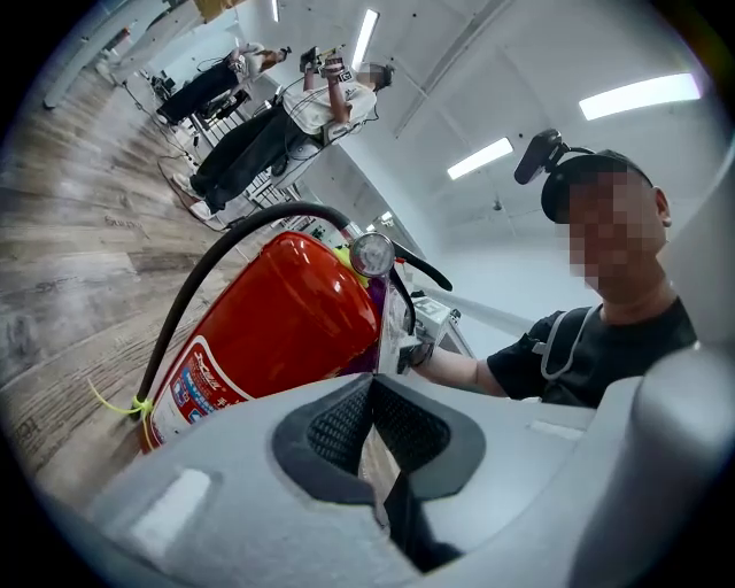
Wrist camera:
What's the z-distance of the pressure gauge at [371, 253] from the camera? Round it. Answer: About 14 centimetres
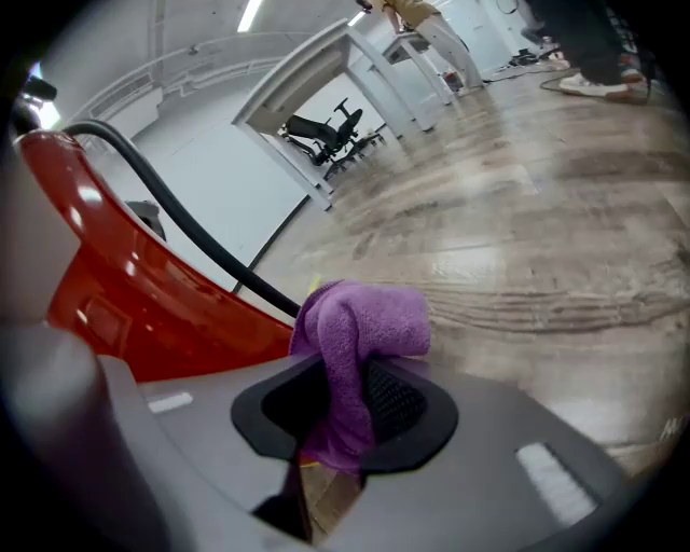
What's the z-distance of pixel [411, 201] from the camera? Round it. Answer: About 34 centimetres
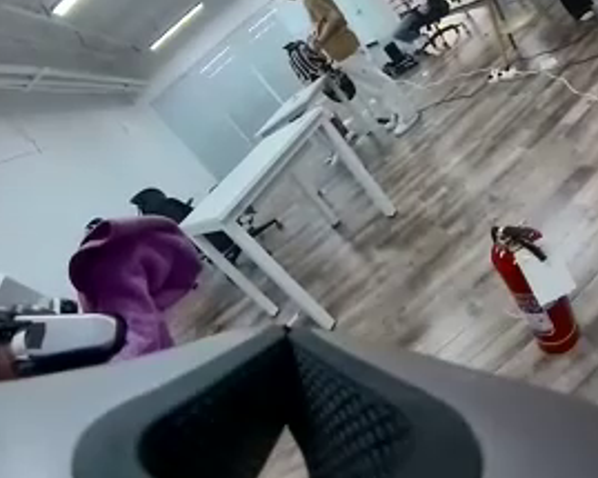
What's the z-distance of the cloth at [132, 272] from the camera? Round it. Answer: About 23 centimetres
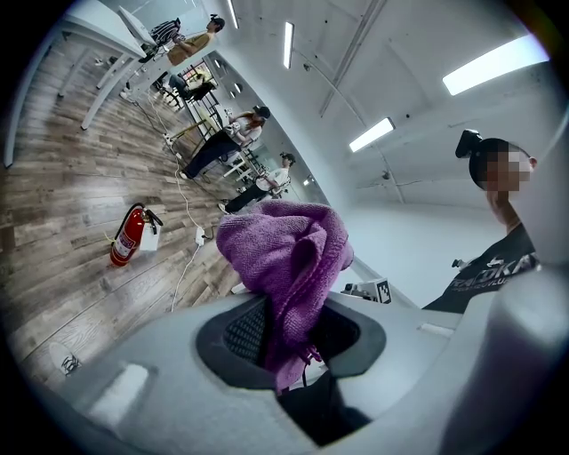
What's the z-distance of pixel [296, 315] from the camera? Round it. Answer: About 8 centimetres
